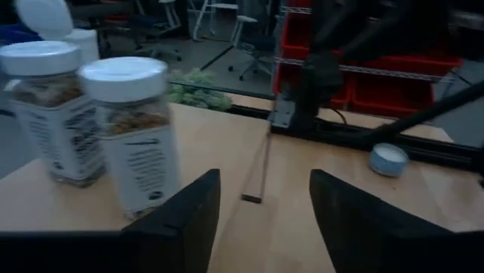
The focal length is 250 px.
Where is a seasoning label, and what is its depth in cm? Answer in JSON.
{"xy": [138, 151], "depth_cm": 14.8}
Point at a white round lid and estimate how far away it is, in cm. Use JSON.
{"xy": [123, 79], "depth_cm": 13.0}
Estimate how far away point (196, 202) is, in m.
0.07
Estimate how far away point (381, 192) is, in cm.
43.1
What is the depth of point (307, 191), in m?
0.42
